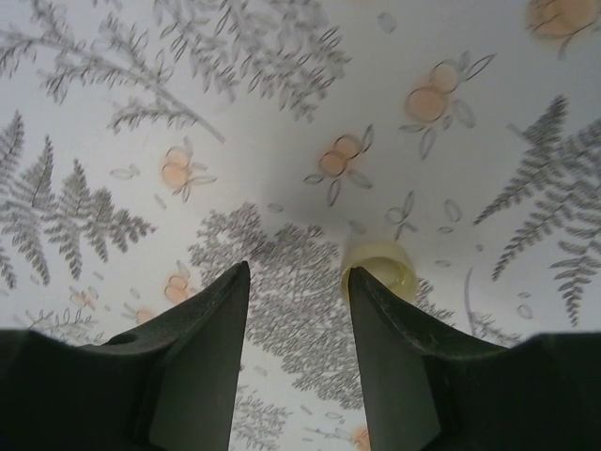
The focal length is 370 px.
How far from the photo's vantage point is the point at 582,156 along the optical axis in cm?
12.4

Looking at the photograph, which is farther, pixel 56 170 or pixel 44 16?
pixel 56 170

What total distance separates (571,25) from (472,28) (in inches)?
1.08

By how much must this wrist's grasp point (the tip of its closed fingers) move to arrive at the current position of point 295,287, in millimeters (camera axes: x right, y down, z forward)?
(-1, 9, 14)

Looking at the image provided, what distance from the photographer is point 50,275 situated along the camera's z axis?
17.6 centimetres

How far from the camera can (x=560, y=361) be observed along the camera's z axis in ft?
0.110

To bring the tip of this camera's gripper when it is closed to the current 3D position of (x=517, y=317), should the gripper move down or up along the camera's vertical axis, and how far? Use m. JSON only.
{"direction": "down", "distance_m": 0.021}

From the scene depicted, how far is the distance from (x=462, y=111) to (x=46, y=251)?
0.184m

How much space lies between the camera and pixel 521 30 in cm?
10.9

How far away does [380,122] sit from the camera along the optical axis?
0.126 m

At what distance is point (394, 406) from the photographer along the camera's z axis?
7.6 cm

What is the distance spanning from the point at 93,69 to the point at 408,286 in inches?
5.69

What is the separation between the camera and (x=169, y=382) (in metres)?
0.061

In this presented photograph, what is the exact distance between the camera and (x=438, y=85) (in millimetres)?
118

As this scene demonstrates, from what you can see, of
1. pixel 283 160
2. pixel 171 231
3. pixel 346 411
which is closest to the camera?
pixel 283 160

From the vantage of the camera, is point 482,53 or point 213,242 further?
point 213,242

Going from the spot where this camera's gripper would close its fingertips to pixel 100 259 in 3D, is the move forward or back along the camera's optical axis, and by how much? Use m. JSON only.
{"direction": "forward", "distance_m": 0.019}

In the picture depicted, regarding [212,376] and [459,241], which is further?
[459,241]

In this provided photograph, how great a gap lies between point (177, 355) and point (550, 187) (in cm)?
13.3

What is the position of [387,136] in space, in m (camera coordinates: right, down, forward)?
(0.029, -0.030, 0.128)

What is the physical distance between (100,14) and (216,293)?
98 mm

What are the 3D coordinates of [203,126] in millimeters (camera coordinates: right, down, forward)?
(-36, -35, 133)

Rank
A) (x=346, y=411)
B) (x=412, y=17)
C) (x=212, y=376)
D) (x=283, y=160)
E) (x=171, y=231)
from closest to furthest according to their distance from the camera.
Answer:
(x=212, y=376) → (x=412, y=17) → (x=283, y=160) → (x=171, y=231) → (x=346, y=411)

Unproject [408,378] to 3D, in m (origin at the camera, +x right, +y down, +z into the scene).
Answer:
(0.019, 0.028, 0.067)

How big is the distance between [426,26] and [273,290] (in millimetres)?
116

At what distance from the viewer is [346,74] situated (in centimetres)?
12.0

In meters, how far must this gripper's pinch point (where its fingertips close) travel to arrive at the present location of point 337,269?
0.018
